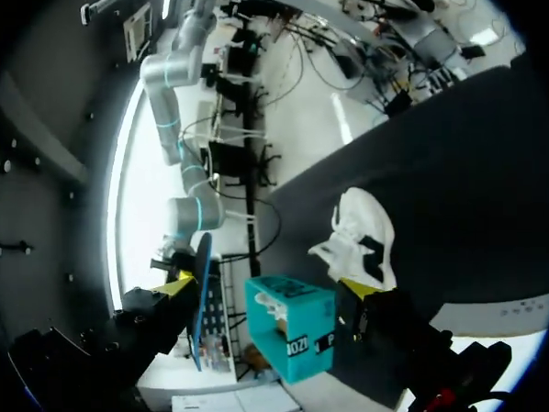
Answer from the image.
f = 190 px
the teal shoebox near (290,327) to the point at (124,275) dist: 3.31 metres
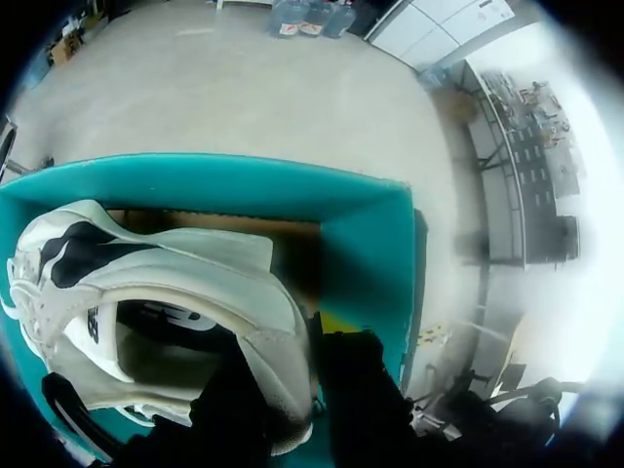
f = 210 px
the shoebox near (361,235) to the point at (358,131) dist: 1.35 metres
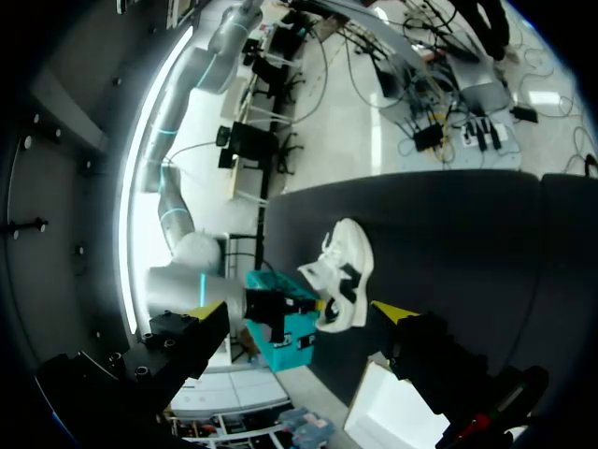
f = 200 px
the sneaker near (346,267) to the point at (298,276) dist: 0.35 metres
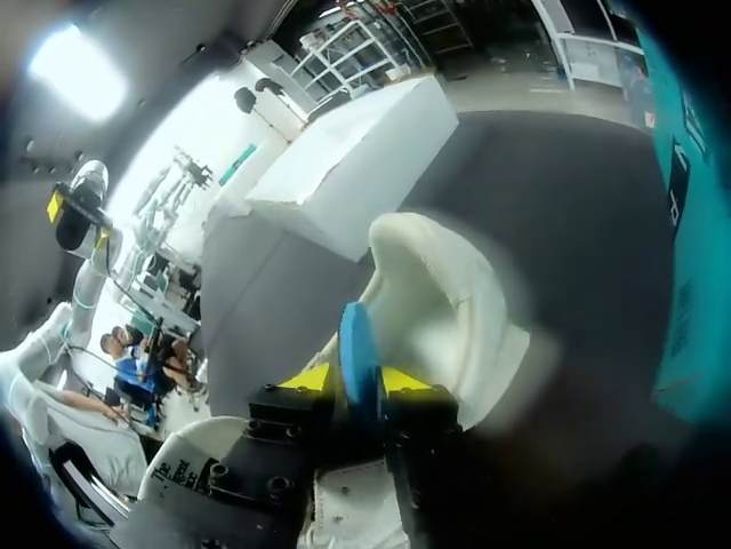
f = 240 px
the point at (210,246) to the white shoebox near (360,161) dist: 1.19 metres
